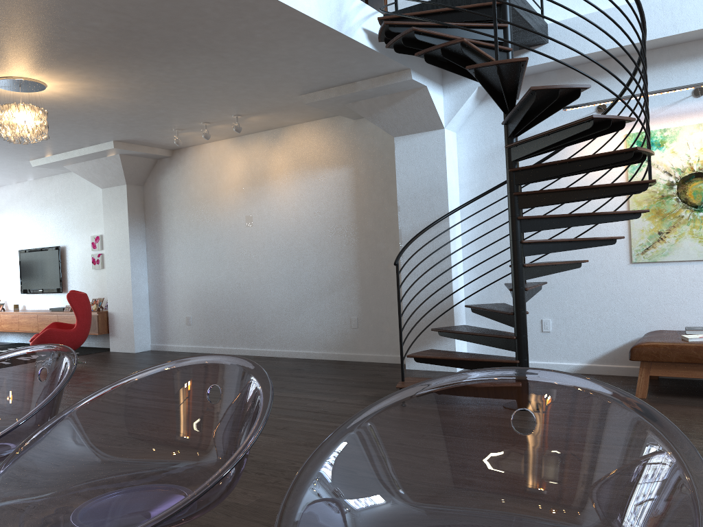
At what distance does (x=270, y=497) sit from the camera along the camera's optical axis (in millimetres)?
3161

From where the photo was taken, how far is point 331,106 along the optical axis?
659 centimetres

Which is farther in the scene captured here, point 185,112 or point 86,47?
point 185,112

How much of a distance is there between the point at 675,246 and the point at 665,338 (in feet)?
3.23

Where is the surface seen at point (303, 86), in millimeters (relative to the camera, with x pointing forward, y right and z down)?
(6135, -481, -1781)

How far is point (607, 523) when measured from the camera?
801 mm

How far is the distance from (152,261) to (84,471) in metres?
8.55

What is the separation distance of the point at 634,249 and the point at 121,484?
5.46m

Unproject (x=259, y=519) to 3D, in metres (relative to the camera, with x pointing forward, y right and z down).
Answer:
(2.88, -0.44, 1.21)

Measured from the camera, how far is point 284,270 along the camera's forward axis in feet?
26.0

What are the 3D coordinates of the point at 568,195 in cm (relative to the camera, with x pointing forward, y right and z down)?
(457, 163, -51)

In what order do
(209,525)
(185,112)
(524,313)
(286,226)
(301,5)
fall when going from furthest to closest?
(286,226) → (185,112) → (524,313) → (301,5) → (209,525)

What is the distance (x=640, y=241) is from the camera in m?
5.62

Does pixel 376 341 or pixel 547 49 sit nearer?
pixel 547 49

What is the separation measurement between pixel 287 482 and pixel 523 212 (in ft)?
13.0

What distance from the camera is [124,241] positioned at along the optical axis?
923 cm

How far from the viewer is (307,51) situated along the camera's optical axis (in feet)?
16.8

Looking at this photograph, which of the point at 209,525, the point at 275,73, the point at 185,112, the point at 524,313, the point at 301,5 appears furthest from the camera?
the point at 185,112

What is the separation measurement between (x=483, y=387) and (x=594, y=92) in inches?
220

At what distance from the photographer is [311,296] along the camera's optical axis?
7.71m

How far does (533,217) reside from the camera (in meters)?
4.70

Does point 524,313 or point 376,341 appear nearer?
point 524,313

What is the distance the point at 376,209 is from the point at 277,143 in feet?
5.73
